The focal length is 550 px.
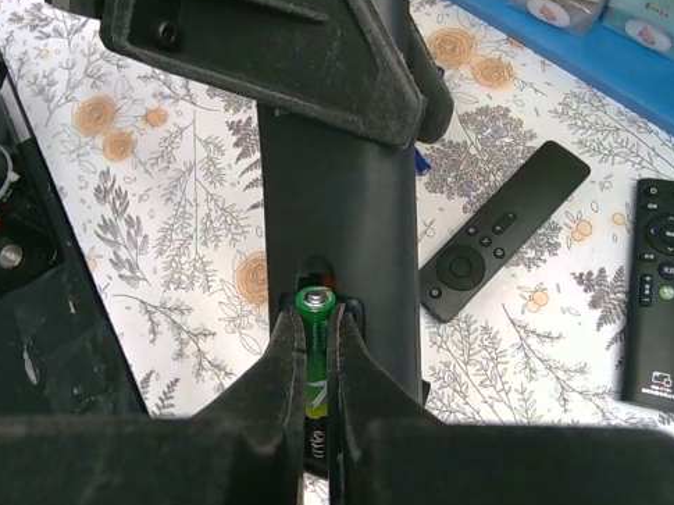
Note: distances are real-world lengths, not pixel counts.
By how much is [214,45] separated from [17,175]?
37.4 centimetres

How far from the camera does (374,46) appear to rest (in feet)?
0.425

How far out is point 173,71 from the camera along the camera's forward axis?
0.143 m

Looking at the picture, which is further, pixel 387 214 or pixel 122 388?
pixel 122 388

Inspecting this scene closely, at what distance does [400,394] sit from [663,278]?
32.4cm

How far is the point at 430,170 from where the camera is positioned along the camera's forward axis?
0.407 m

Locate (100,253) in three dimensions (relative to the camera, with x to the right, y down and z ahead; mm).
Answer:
(-184, 1, 419)

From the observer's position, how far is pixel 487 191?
15.58 inches

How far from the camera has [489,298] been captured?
37.0cm

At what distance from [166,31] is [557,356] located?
0.307 m

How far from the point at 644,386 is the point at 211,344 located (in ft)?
0.913

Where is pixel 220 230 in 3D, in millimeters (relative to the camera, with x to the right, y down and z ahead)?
(-89, -17, 413)

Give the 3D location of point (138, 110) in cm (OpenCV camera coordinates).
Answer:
(-16.9, -12.1, 46.0)

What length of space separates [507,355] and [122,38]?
30.0 centimetres

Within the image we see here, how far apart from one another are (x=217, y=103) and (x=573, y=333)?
0.322 meters

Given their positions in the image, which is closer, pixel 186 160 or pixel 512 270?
pixel 512 270

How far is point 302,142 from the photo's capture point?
153 millimetres

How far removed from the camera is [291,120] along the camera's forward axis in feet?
0.506

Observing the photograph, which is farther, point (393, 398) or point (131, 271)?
point (131, 271)

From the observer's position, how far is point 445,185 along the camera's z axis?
0.401 metres

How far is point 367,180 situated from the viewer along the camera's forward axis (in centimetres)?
14.7

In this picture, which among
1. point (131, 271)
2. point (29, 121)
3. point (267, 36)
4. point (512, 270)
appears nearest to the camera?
point (267, 36)

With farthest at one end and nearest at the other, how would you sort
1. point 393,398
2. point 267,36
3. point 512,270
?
point 512,270, point 267,36, point 393,398
